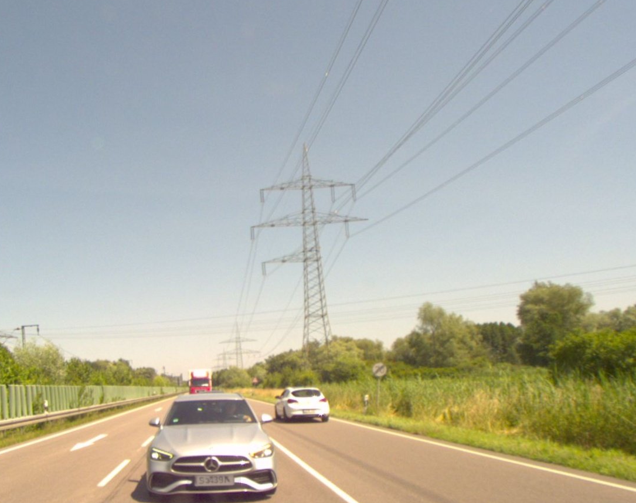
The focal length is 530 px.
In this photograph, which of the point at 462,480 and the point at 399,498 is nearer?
the point at 399,498

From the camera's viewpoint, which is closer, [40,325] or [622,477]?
[622,477]

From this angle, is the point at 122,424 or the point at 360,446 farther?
the point at 122,424

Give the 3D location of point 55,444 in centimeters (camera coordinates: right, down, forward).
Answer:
(-823, 583, 1484)

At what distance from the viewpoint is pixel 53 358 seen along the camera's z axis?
3213 cm

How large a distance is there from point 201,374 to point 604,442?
166 feet

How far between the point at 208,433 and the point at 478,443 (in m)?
7.72

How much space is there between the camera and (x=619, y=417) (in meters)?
11.8

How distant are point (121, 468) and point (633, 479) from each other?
876 cm

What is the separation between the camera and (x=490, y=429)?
15766 mm

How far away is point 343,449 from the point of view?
12802 millimetres

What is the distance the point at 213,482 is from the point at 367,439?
378 inches

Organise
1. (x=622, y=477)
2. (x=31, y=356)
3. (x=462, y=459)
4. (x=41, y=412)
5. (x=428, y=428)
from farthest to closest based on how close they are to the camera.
(x=31, y=356) > (x=41, y=412) > (x=428, y=428) > (x=462, y=459) > (x=622, y=477)

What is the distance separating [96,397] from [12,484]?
24287 mm

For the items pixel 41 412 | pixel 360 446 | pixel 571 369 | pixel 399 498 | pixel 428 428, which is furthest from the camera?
pixel 571 369

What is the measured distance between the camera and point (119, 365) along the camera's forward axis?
208 ft

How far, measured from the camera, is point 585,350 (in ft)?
84.0

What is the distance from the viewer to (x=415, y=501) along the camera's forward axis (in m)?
7.15

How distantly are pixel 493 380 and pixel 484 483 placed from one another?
1151 centimetres

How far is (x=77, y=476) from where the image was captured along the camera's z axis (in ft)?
29.5

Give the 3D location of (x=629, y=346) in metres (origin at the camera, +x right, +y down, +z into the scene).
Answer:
(11.67, 3.91, 23.36)

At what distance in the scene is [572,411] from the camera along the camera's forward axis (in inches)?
534

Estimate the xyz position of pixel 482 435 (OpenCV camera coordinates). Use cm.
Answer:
(458, 520, 1567)
